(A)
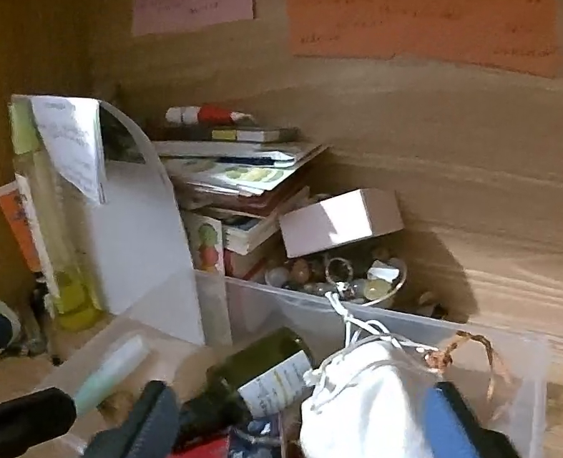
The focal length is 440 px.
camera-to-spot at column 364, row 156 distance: 14.1 inches
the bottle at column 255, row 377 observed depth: 8.4 inches
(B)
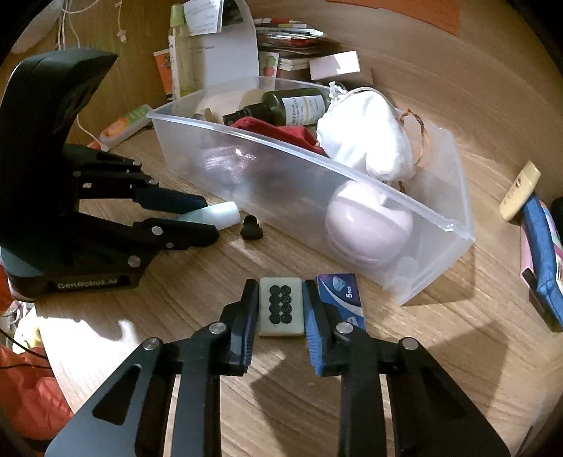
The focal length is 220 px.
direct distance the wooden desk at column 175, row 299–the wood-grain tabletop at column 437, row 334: 7.2 inches
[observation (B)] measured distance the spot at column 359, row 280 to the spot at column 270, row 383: 3.5 inches
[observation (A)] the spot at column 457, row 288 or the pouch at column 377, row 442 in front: the pouch at column 377, row 442
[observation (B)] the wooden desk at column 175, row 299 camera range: 5.0 inches
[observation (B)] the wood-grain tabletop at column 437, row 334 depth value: 4.4 inches
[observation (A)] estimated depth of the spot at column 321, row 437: 7.1 inches
